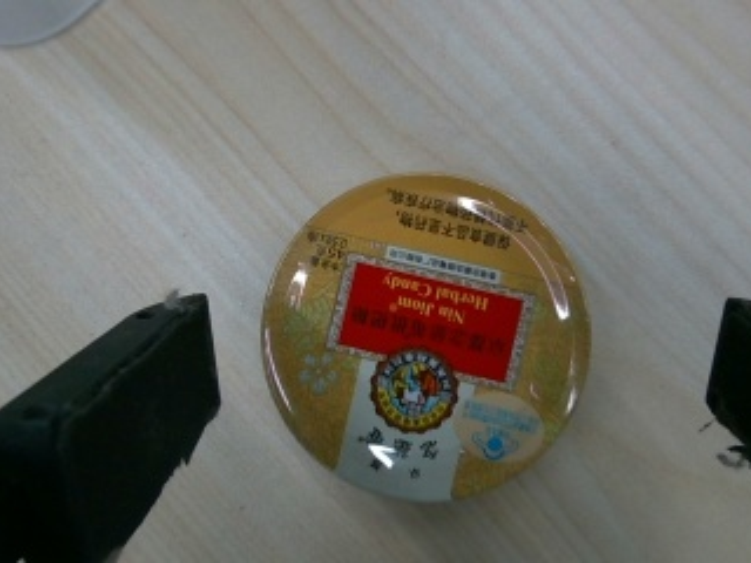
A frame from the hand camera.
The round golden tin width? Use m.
0.072 metres

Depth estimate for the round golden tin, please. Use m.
0.111 metres

